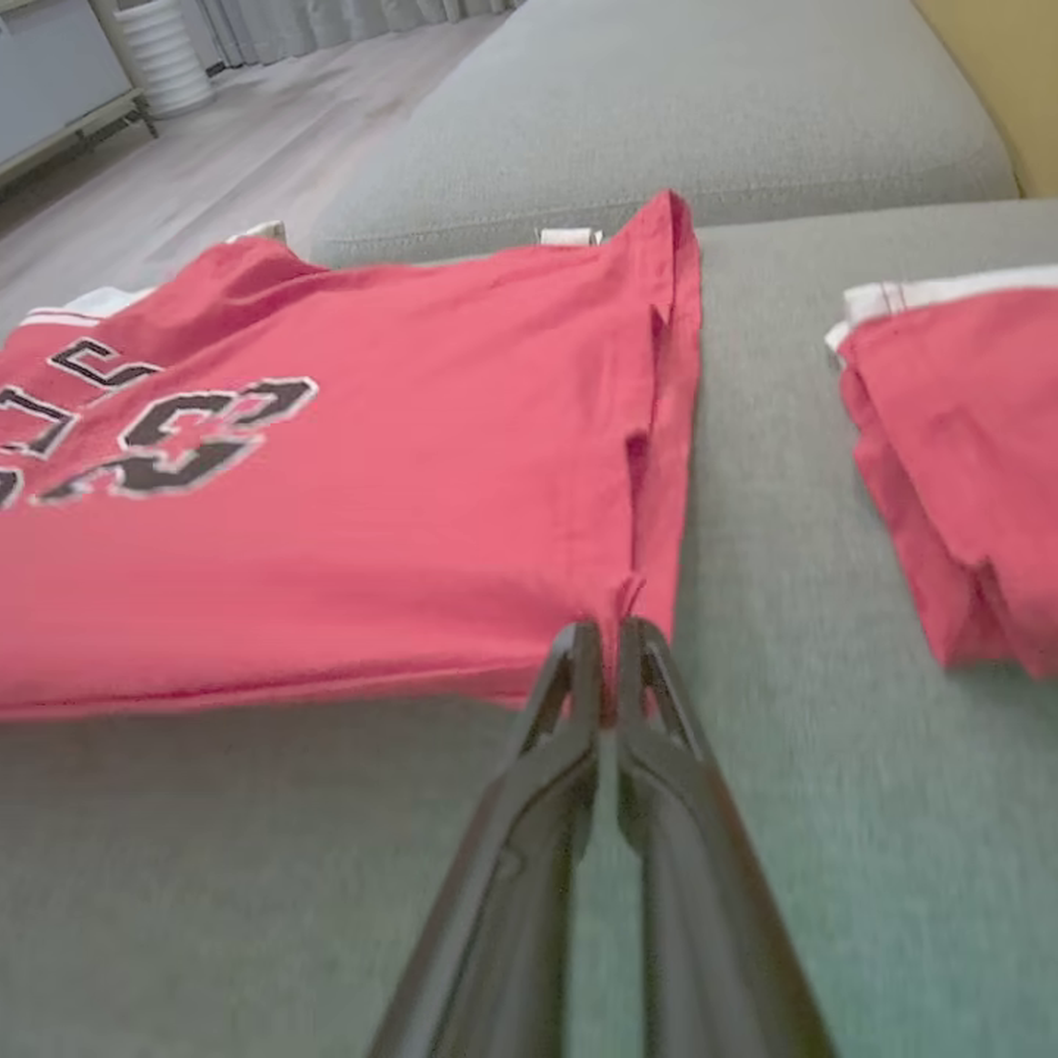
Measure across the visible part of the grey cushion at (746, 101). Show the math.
Physical size ≈ 48.0 cm
Opposite edges: (392, 139), (963, 78)
Size in pixels = sqrt((963 - 392)^2 + (139 - 78)^2) = 574 px
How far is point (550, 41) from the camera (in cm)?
73.9
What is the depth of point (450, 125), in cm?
62.4
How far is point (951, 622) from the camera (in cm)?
16.7
